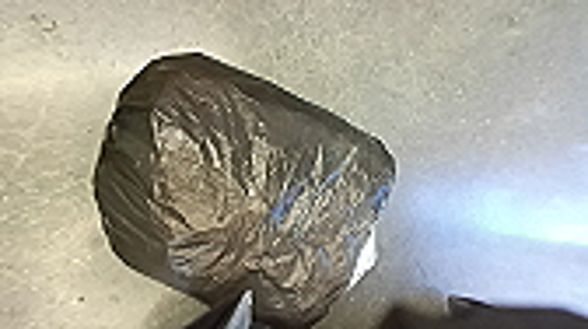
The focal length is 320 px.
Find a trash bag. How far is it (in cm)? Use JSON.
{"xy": [218, 176], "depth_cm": 32.3}
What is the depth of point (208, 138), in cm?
32.5
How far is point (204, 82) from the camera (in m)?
0.346
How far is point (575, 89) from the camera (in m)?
0.980
